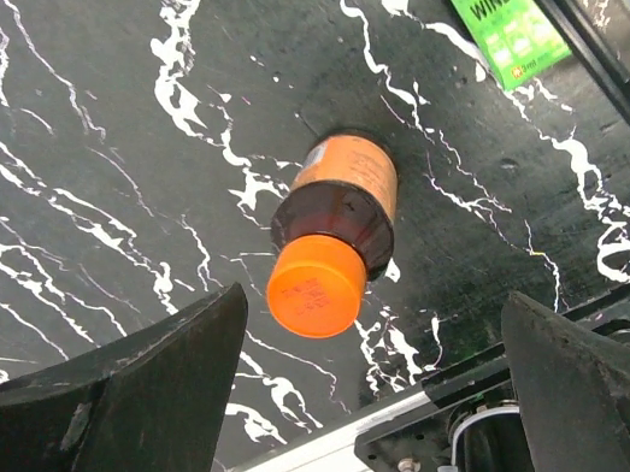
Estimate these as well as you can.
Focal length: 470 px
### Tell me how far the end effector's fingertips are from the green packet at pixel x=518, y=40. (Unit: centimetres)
10.8

